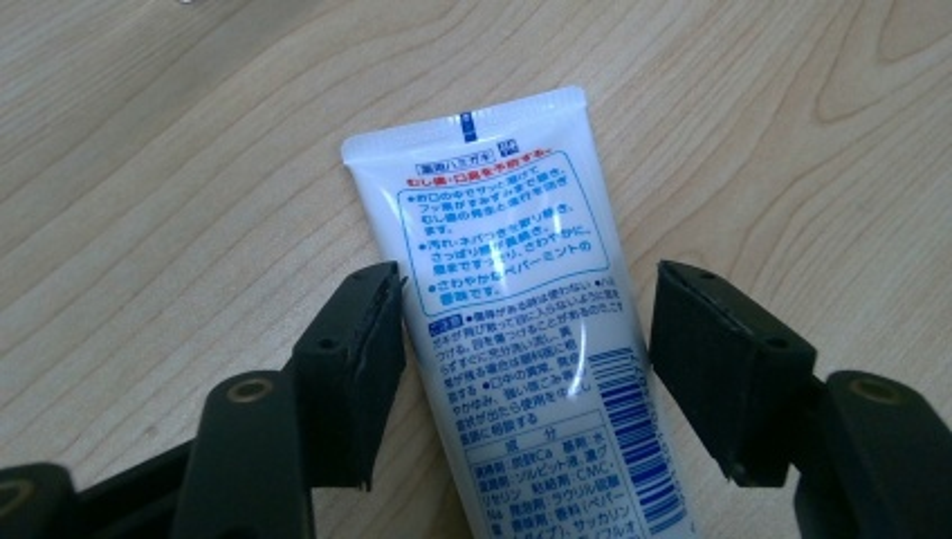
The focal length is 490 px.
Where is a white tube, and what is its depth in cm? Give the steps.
Pixel: (522, 326)
Opposite edges: (421, 363), (634, 308)
Size in pixels = √((634 - 421)² + (363 - 308)²) = 220 px
Actual size ≈ 4.6 cm
Distance from the camera = focal length · actual size / size in pixels = 490 · 4.6 / 220 = 10.2 cm
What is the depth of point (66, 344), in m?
0.11
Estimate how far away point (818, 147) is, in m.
0.13
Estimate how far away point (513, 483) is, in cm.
10.0
